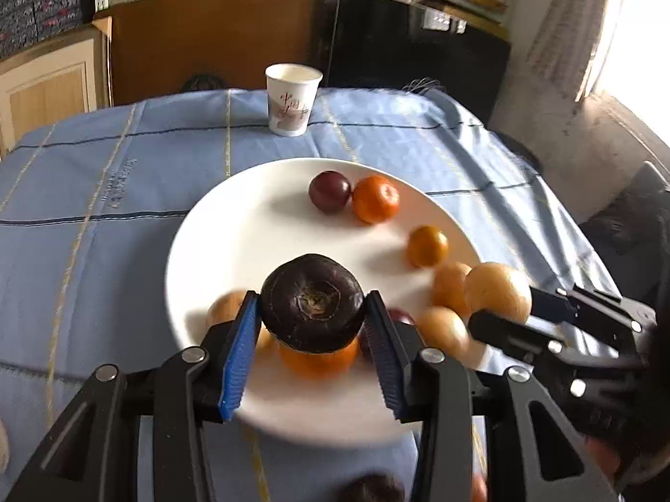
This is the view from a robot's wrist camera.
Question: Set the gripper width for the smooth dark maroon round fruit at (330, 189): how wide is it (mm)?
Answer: 38 millimeters

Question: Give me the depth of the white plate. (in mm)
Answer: 265 millimeters

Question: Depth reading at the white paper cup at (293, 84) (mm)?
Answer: 331 millimeters

